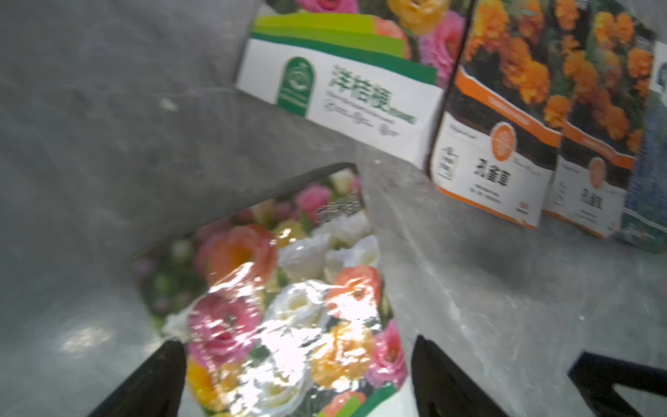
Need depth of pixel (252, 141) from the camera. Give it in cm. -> Around 12.7 centimetres.
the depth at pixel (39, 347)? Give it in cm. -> Around 9.9 centimetres.
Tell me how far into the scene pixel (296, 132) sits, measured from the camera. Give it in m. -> Around 0.136 metres.
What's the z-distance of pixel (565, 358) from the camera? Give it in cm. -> Around 27.4 centimetres.
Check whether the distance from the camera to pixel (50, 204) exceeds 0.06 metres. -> Yes.
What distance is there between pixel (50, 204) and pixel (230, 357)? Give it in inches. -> Around 3.8 inches.
